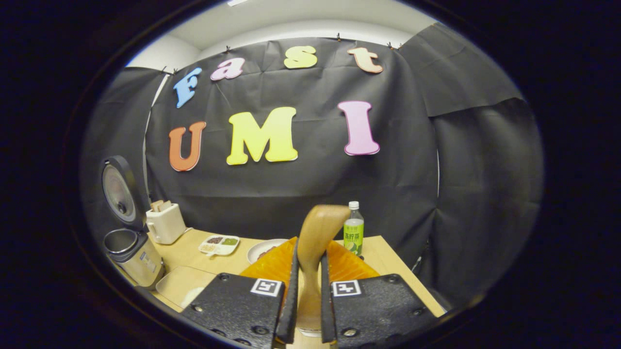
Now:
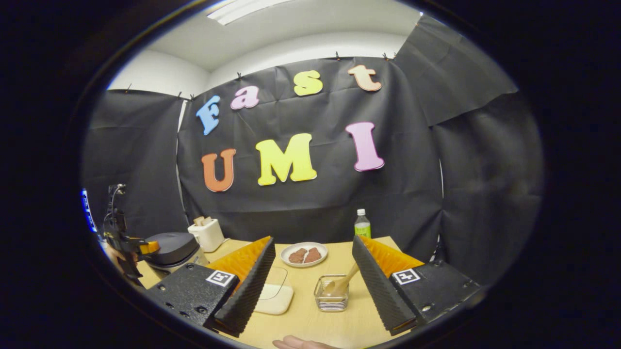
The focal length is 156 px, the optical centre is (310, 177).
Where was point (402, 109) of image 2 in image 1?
[402, 95]
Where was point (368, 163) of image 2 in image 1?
[361, 147]
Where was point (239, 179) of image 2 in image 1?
[206, 157]
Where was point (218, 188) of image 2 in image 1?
[182, 167]
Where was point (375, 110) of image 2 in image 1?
[373, 92]
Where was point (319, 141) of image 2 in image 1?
[305, 117]
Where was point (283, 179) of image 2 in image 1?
[256, 158]
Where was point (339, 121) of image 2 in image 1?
[331, 98]
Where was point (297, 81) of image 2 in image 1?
[288, 54]
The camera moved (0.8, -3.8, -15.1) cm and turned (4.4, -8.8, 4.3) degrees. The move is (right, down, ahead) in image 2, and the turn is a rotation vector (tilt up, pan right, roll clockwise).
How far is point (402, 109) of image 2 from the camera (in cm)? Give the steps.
Same point in image 1: (402, 95)
Lens distortion: too large to triangulate
Depth by eye ~ 74.5 cm
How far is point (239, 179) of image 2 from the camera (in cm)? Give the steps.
Same point in image 1: (206, 157)
Lens distortion: too large to triangulate
Depth by eye ~ 89.7 cm
